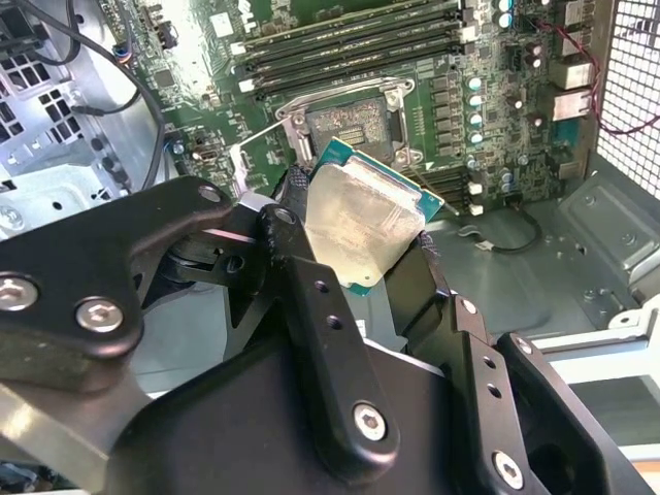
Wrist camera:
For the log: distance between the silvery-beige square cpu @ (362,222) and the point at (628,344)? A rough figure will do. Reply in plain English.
From the silvery-beige square cpu @ (362,222) to the point at (628,344) it is 19 cm.
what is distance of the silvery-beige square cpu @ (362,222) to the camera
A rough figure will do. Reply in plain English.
The depth of the silvery-beige square cpu @ (362,222) is 14 cm.
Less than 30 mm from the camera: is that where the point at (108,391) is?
no
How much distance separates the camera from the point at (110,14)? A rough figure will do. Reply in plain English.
Along the camera's viewing axis, the point at (110,14) is 27 cm out.
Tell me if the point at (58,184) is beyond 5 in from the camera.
yes
